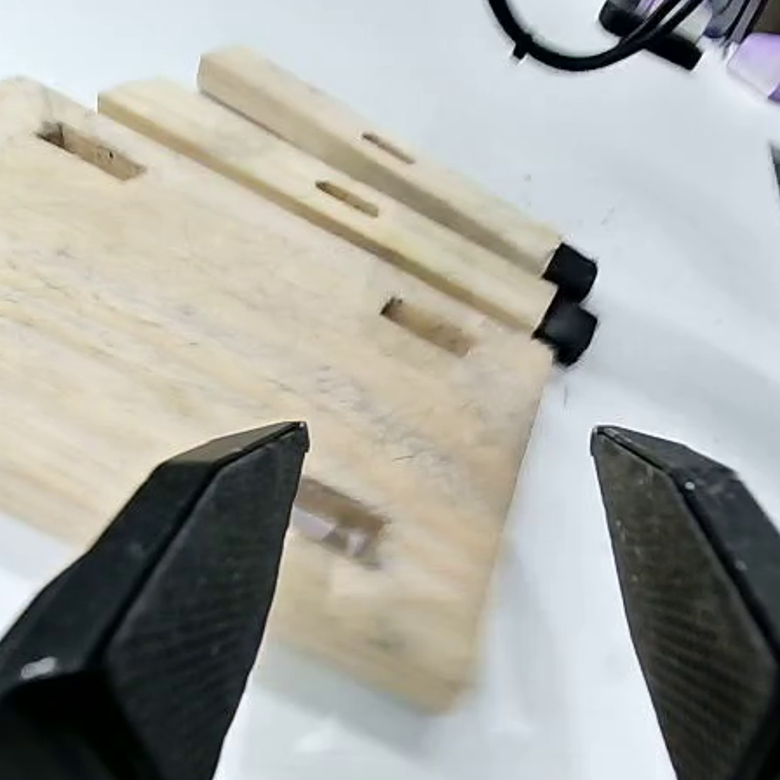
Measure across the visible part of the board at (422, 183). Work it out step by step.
True size ≈ 22.9 cm
Opposite edges: (204, 58), (592, 281)
Size in the image = √((592 - 204)² + (281 - 58)²) = 448 px
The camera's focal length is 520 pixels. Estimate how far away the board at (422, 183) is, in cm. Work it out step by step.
Depth = focal length · true size / size in the image = 520 · 22.9 / 448 = 26.6 cm
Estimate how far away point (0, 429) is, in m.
0.127
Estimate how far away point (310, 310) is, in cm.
18.8
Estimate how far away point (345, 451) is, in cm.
15.5
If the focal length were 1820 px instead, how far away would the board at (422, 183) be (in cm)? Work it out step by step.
Depth = focal length · true size / size in the image = 1820 · 22.9 / 448 = 93.0 cm
